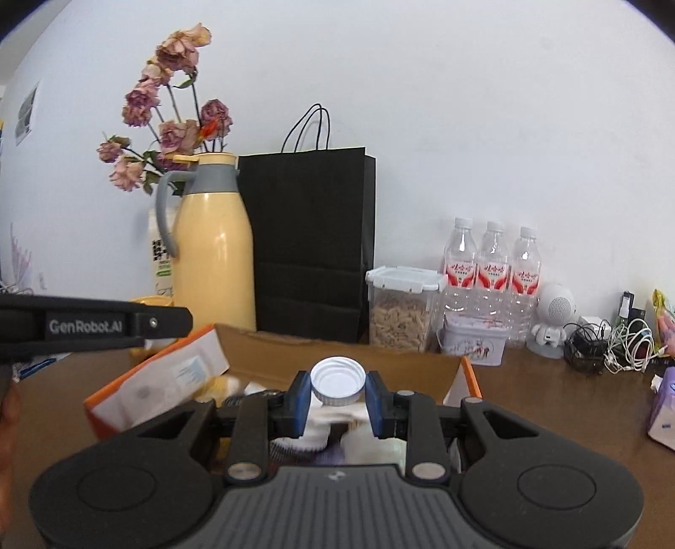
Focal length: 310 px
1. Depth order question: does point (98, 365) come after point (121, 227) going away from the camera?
no
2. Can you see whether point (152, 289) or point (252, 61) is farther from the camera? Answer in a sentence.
Point (152, 289) is the more distant one.
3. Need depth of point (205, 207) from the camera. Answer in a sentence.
It's roughly 16.2 inches from the lens.
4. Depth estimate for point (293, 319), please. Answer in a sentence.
The camera is 22.1 inches from point (293, 319).
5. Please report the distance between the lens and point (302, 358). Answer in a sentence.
It's 15.2 inches away.
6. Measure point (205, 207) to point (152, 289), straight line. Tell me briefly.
About 20.8 inches, straight-line.
